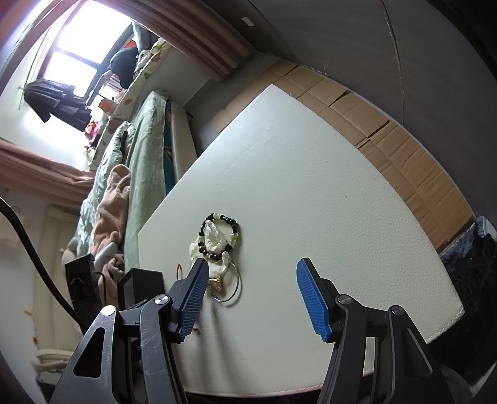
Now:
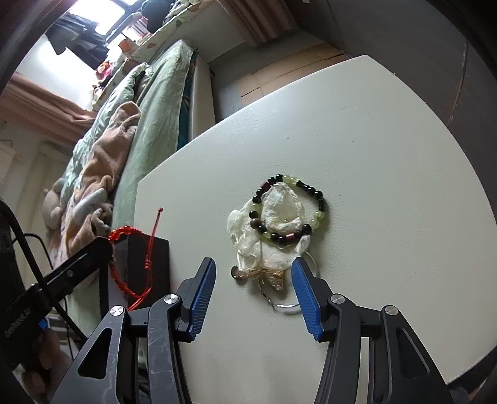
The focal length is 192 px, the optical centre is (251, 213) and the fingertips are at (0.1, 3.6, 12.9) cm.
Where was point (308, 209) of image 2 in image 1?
[227, 233]
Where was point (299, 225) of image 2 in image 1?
[222, 245]
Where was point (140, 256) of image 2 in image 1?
[143, 288]
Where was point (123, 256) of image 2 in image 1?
[131, 290]
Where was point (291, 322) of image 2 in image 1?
[231, 311]
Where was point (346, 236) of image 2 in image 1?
[252, 247]
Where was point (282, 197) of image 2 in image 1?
[210, 230]
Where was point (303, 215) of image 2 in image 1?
[225, 238]
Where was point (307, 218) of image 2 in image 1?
[227, 239]
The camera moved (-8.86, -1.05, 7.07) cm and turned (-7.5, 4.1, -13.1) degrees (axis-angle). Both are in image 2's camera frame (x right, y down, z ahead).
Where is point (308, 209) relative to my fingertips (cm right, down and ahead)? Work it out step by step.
Same point in image 1: (227, 233)
Lens distortion: small
With the camera's turn undone = (227, 233) rotated by (7.5, -4.1, 13.1) degrees = (212, 201)
Disparity in x = 212 - 308 = -96 px
Pixels from centre = 212 - 251 = -39 px
Depth = (focal length × move right - pixels from centre × move ahead) / disparity = (192 × (-8.86) - (-39) × 7.07) / (-96) = (-1701.12 - (-275.73)) / (-96) = -1425.39 / (-96) = 14.8 cm
Right of the camera = (x - centre x) × depth / focal length = (308 - 251) × 14.8 / 192 = 4.4 cm
Down from the camera = (y - centre y) × depth / focal length = (209 - 213) × 14.8 / 192 = -0.3 cm
Offset = (right, down, depth) - fingertips = (4.4, -0.3, 14.8) - (0.1, 3.6, 12.9) = (4.3, -3.9, 1.9) cm
Between the fingers? no
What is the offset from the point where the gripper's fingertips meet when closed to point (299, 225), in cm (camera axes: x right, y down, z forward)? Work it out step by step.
Same point in image 1: (222, 245)
Lens distortion: small
With the camera's turn undone = (222, 245) rotated by (7.5, -4.1, 13.1) degrees = (205, 211)
Disparity in x = 205 - 299 = -94 px
Pixels from centre = 205 - 251 = -46 px
Depth = (focal length × move right - pixels from centre × move ahead) / disparity = (192 × (-8.86) - (-46) × 7.07) / (-94) = (-1701.12 - (-325.22)) / (-94) = -1375.9 / (-94) = 14.6 cm
Right of the camera = (x - centre x) × depth / focal length = (299 - 251) × 14.6 / 192 = 3.6 cm
Down from the camera = (y - centre y) × depth / focal length = (225 - 213) × 14.6 / 192 = 0.9 cm
Offset = (right, down, depth) - fingertips = (3.6, 0.9, 14.6) - (0.1, 3.6, 12.9) = (3.5, -2.7, 1.7) cm
Between the fingers? no
